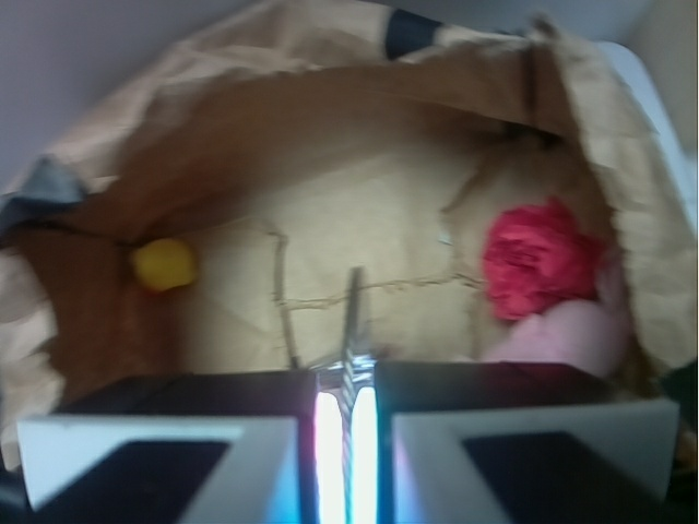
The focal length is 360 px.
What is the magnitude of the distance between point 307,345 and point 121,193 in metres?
0.126

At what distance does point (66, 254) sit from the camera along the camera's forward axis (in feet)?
0.553

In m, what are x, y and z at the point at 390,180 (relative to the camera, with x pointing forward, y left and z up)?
(0.210, -0.034, 0.050)

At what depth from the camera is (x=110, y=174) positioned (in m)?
0.127

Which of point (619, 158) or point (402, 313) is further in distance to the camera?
point (402, 313)

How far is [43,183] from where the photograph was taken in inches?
4.60

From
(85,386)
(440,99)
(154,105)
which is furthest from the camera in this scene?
(85,386)

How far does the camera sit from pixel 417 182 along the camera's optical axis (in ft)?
0.681

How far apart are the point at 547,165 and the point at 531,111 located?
61 millimetres

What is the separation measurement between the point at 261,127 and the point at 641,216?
16.6cm

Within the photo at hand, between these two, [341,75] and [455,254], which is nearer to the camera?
[341,75]

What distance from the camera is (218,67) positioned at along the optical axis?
126 mm

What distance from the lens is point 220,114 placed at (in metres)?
0.169

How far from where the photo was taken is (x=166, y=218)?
0.218m

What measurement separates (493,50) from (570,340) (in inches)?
4.76

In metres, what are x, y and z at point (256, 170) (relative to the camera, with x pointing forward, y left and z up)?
(0.213, 0.045, 0.057)

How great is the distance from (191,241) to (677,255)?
0.223 meters

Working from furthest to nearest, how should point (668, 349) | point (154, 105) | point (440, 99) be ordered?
1. point (440, 99)
2. point (154, 105)
3. point (668, 349)

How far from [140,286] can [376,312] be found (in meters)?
0.144

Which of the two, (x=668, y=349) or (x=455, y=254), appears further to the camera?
(x=455, y=254)

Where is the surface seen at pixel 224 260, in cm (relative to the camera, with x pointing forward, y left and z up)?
(21.9, 6.5, 0.4)

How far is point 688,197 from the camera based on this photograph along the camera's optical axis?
0.178 meters

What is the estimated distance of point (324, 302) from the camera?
20.9cm
